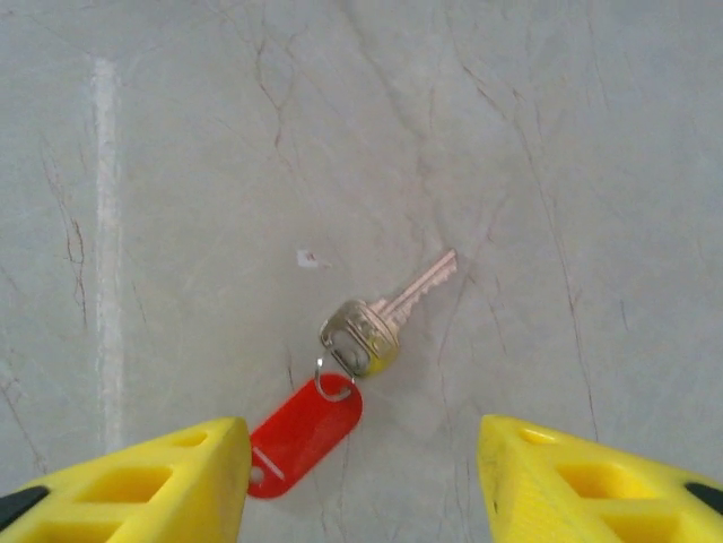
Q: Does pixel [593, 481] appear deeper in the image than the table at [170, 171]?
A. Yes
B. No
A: B
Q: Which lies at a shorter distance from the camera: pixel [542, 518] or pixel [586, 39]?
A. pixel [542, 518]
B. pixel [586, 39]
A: A
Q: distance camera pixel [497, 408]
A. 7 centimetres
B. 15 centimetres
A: B
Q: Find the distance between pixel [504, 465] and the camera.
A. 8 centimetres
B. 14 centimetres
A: A
